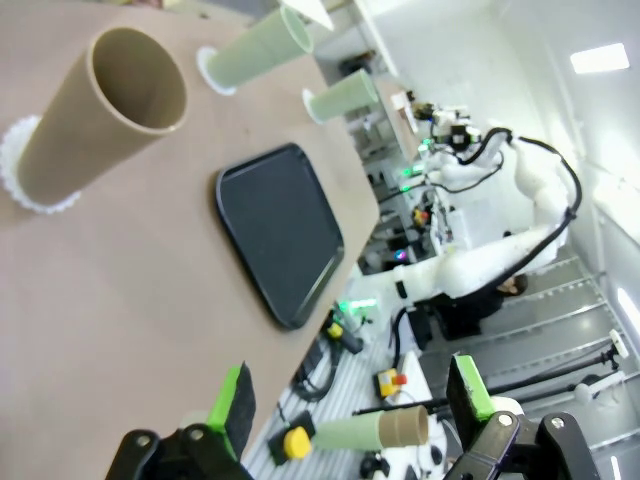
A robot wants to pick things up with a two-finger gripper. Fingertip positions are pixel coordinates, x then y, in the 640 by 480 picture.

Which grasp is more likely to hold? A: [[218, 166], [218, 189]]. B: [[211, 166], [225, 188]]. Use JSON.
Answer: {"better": "B", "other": "finger_hits_object"}

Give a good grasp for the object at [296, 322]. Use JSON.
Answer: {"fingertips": [[241, 284], [256, 264]]}

